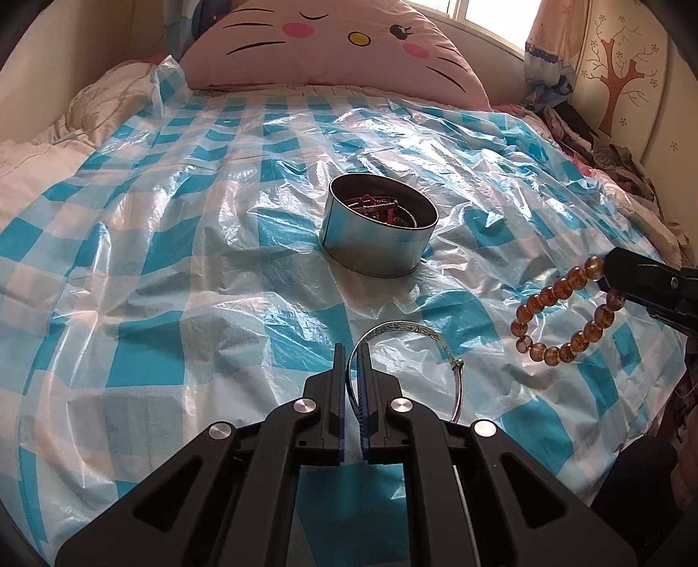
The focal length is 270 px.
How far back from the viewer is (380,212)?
0.243m

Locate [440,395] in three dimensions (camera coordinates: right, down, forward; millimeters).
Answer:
(54, 66, 145)

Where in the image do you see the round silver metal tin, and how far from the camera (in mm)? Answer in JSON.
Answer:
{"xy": [378, 234], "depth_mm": 197}

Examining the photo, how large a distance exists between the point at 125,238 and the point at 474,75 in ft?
3.772

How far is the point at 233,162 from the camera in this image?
0.967 ft

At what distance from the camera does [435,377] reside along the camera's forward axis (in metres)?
0.157

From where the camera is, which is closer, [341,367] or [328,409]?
[328,409]

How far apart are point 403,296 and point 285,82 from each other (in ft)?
2.738

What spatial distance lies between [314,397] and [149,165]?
1.285 feet

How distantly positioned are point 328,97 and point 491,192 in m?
0.590

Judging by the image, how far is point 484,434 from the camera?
63 mm

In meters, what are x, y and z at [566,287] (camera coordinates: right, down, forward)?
(0.114, 0.002, 0.108)

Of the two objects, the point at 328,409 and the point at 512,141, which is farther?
the point at 512,141

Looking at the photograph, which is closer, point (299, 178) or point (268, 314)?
point (268, 314)

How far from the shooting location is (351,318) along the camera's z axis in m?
0.181

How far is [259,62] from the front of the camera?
23.18 inches

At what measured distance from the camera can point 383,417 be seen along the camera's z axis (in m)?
0.077

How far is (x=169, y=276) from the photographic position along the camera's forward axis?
176mm

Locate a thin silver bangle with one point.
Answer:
[411,327]

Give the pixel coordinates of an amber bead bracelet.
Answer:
(565, 305)
